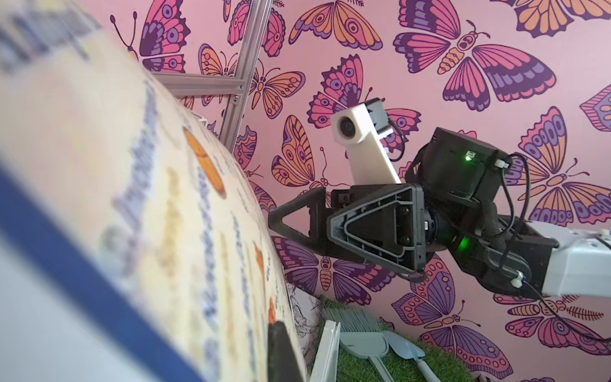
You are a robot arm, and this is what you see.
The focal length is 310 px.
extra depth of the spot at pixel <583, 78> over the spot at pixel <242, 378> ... 53.2 centimeters
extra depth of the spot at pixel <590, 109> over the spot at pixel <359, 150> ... 29.3 centimeters
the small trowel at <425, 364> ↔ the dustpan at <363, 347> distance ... 12.3 centimeters
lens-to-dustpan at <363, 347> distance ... 67.6 centimeters
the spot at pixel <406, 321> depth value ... 78.9 centimeters
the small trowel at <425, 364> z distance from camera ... 68.6 centimeters
